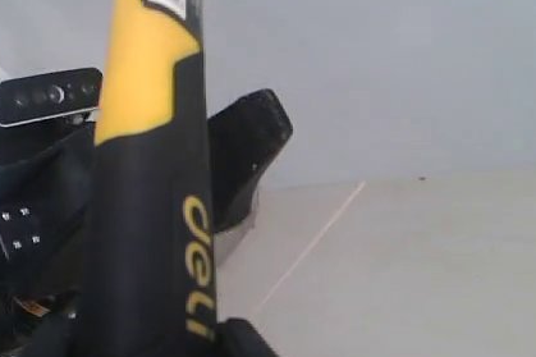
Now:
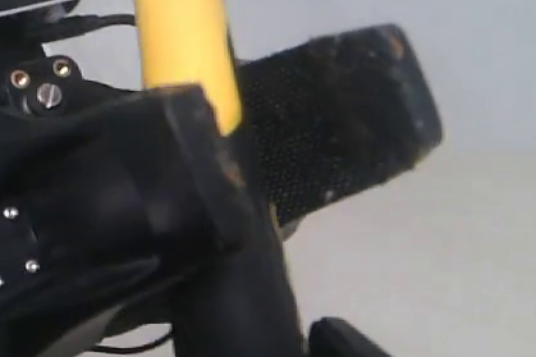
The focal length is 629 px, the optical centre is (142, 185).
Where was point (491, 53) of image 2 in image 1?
[462, 74]
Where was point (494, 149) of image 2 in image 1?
[484, 166]
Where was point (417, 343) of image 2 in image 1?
out of view
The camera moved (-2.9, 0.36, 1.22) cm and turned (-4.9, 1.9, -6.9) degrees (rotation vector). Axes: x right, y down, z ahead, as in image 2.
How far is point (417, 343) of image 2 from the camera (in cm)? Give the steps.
Same point in image 1: out of view, so can't triangulate
Depth by eye: about 54.8 cm
